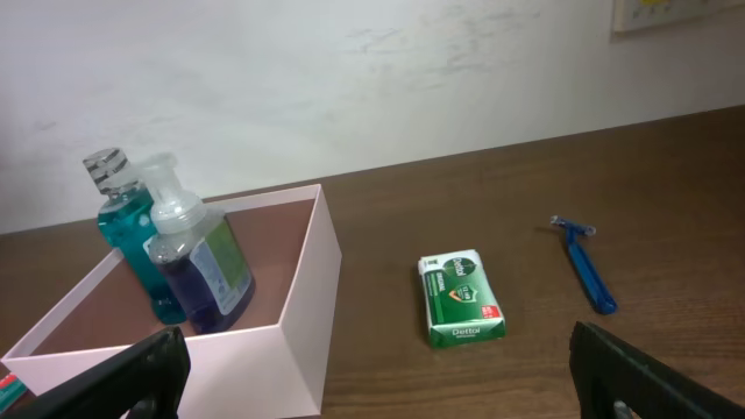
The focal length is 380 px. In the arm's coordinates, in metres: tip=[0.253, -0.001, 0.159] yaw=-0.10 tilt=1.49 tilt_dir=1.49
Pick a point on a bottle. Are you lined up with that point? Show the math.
Bottle: at (198, 260)
Where the gripper would land, going straight down: below the picture
Offset right in the picture ~ -0.168 m
Offset up in the picture ~ 0.193 m
Picture right, in the arm's axes = (cos(yaw), sin(yaw)) = (cos(-0.10), sin(-0.10)) = (0.995, -0.100)
Picture up, in the arm's axes = (-sin(yaw), cos(yaw)) = (0.100, 0.995)
Move = offset right * picture right + offset up * picture up = -0.168 * (0.995, -0.100) + 0.193 * (0.100, 0.995) = (-0.148, 0.209) m
New position = tip + move = (0.253, -0.001) + (-0.148, 0.209) = (0.105, 0.208) m
Length of the move = sqrt((-0.148)**2 + 0.209**2) = 0.256 m
Lined up (within 0.02 m)? 0.256 >= 0.02, so no
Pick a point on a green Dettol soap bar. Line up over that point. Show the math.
Green Dettol soap bar: at (463, 312)
Where the gripper would land, going straight down: below the picture
Offset right in the picture ~ 0.044 m
Offset up in the picture ~ 0.148 m
Picture right, in the arm's axes = (cos(yaw), sin(yaw)) = (cos(-0.10), sin(-0.10)) = (0.995, -0.100)
Picture up, in the arm's axes = (-sin(yaw), cos(yaw)) = (0.100, 0.995)
Move = offset right * picture right + offset up * picture up = 0.044 * (0.995, -0.100) + 0.148 * (0.100, 0.995) = (0.059, 0.143) m
New position = tip + move = (0.253, -0.001) + (0.059, 0.143) = (0.312, 0.142) m
Length of the move = sqrt(0.059**2 + 0.143**2) = 0.155 m
Already lined up (within 0.02 m)? 0.155 >= 0.02, so no
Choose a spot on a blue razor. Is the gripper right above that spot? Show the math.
Blue razor: at (601, 298)
Where the gripper would land, going straight down: below the picture
Offset right in the picture ~ 0.155 m
Offset up in the picture ~ 0.160 m
Picture right, in the arm's axes = (cos(yaw), sin(yaw)) = (cos(-0.10), sin(-0.10)) = (0.995, -0.100)
Picture up, in the arm's axes = (-sin(yaw), cos(yaw)) = (0.100, 0.995)
Move = offset right * picture right + offset up * picture up = 0.155 * (0.995, -0.100) + 0.160 * (0.100, 0.995) = (0.170, 0.144) m
New position = tip + move = (0.253, -0.001) + (0.170, 0.144) = (0.423, 0.143) m
Length of the move = sqrt(0.170**2 + 0.144**2) = 0.223 m
Lined up (within 0.02 m)? 0.223 >= 0.02, so no
